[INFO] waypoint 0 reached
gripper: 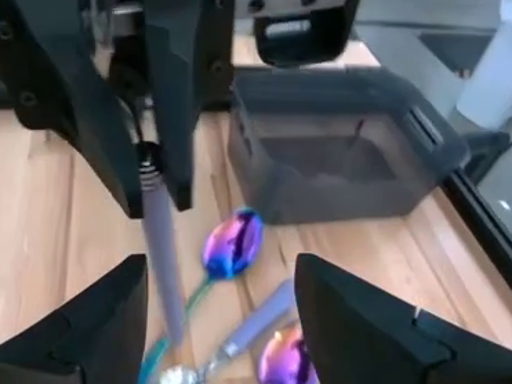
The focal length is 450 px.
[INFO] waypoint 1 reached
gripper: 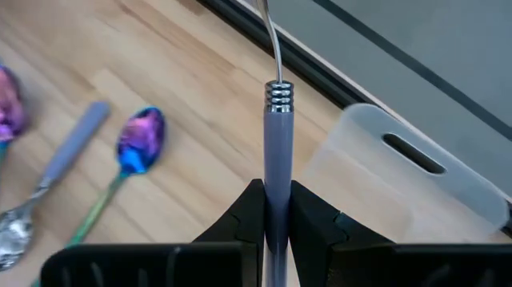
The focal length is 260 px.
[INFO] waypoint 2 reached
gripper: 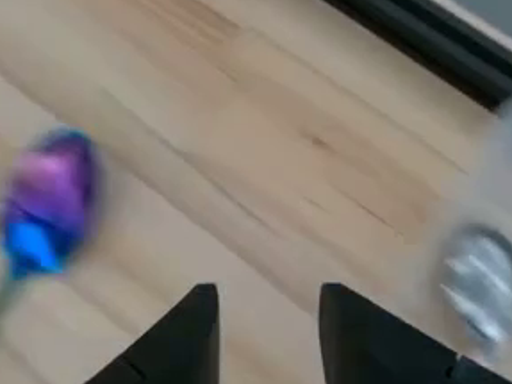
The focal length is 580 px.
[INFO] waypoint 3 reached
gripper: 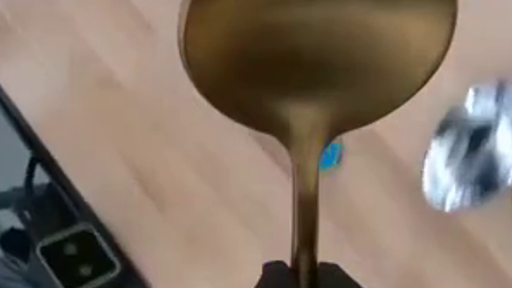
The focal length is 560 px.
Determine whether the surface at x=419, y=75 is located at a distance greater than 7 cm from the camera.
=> yep
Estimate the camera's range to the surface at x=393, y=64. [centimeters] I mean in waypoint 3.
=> 9.4 cm
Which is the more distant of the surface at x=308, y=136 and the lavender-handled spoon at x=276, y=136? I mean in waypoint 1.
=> the surface at x=308, y=136
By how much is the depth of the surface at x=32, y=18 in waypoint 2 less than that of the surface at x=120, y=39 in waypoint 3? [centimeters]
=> 4.5 cm
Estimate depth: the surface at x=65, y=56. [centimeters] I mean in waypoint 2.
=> 28.4 cm
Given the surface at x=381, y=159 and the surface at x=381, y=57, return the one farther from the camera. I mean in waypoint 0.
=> the surface at x=381, y=57
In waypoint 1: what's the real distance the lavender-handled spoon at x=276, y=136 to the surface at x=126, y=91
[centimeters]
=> 23.8 cm
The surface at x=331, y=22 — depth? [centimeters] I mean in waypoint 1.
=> 127.6 cm
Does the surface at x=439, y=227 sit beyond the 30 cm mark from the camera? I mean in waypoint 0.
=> yep
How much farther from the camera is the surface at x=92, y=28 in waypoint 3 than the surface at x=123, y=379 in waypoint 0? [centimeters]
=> 27.3 cm
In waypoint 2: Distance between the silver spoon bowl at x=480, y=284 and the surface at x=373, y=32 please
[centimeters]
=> 13.2 cm
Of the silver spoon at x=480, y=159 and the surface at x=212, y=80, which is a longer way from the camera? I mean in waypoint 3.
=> the silver spoon at x=480, y=159
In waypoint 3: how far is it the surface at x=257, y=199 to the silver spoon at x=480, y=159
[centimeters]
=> 12.5 cm
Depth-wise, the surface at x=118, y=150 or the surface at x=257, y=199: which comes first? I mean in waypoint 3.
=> the surface at x=257, y=199
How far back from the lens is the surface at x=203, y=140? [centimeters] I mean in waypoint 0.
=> 48.8 cm
